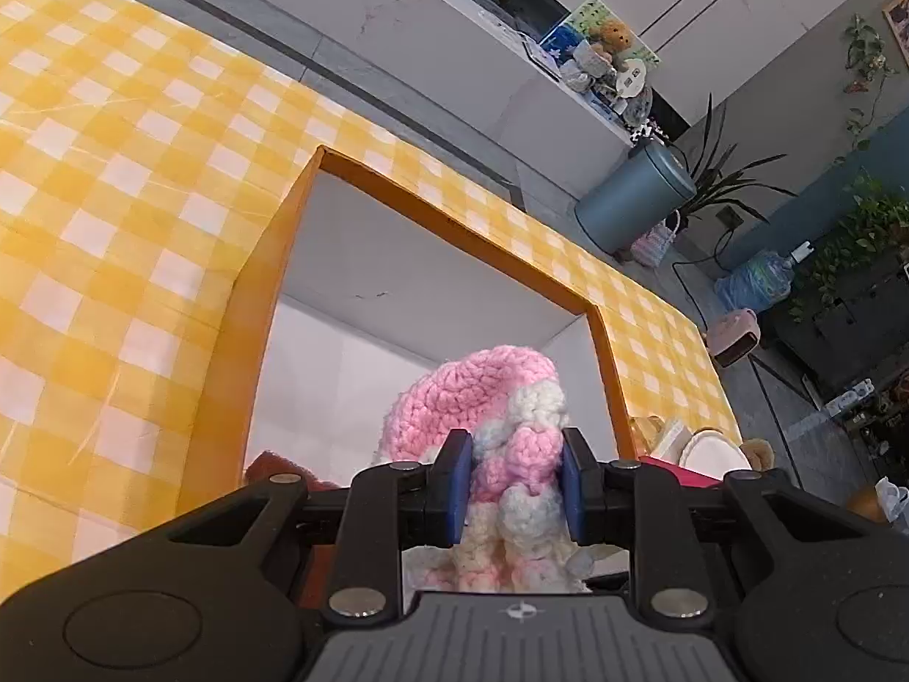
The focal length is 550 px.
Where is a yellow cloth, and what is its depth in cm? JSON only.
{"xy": [116, 158], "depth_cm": 27.6}
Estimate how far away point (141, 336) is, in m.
0.24
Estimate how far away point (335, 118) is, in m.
0.49
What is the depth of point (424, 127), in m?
1.51
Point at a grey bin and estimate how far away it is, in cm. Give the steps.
Position in the image: (650, 184)
Edge pixels: (586, 233), (679, 163)
Span in the image = √((679 − 586)² + (233 − 163)²) = 116 px
Real span ≈ 41.0 cm
Distance from the camera = focal length × real span / span in the image = 550 × 41.0 / 116 = 194.4 cm
